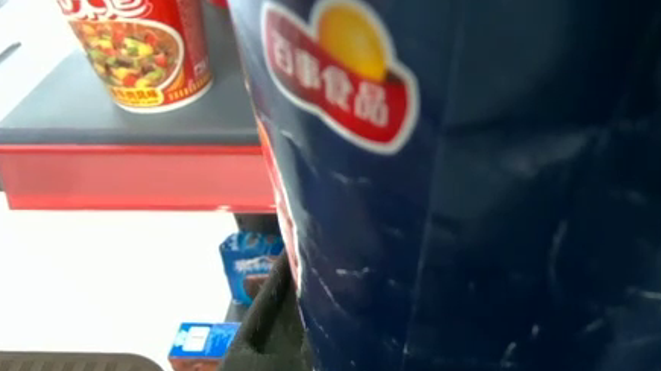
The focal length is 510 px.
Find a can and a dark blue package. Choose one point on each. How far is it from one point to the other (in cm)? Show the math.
Can: at (137, 25), depth ~ 26.4 cm
Dark blue package: at (251, 250), depth ~ 62.9 cm
Gap across the image ~ 13.9 cm
Depth gap = 62.9 - 26.4 = 36.5 cm
Total distance = sqrt(gap across the image**2 + depth gap**2) = sqrt(13.9**2 + 36.5**2) = 39.1 cm
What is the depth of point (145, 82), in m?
0.29
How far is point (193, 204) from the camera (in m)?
0.30
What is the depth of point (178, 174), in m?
0.29
